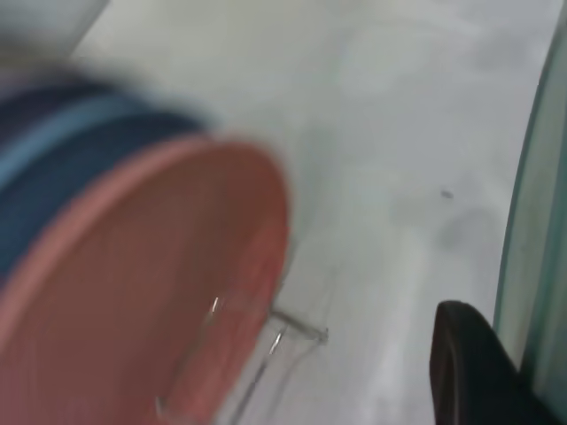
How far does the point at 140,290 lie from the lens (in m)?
0.261

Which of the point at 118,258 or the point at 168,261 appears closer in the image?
the point at 118,258

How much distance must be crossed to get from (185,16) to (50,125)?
0.276 m

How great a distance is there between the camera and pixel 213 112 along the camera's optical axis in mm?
426

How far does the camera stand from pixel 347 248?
37.1 cm

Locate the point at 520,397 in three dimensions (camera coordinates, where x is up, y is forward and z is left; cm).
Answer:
(-2.9, 9.0, -3.8)

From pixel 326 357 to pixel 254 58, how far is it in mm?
240

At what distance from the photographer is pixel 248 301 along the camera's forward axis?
0.343m

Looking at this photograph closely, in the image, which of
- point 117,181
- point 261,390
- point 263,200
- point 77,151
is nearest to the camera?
point 117,181

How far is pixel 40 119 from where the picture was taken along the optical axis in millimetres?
223

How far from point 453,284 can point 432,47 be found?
185 millimetres

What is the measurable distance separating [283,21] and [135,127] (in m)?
0.236

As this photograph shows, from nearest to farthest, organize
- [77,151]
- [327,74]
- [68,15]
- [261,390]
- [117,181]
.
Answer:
[117,181] < [77,151] < [261,390] < [327,74] < [68,15]

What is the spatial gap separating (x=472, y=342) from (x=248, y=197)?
0.202m

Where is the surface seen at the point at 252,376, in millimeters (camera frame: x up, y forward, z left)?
(-102, 351, 24)

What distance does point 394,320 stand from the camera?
0.349 m

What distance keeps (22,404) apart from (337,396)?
0.188m

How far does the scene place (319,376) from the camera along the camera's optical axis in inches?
13.59

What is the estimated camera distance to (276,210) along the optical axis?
313mm

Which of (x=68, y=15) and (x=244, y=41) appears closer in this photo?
(x=244, y=41)

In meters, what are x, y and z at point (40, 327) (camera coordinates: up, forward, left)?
(-0.041, 0.205, 0.093)

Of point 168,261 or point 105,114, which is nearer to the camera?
point 105,114

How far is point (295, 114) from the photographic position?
41.3cm
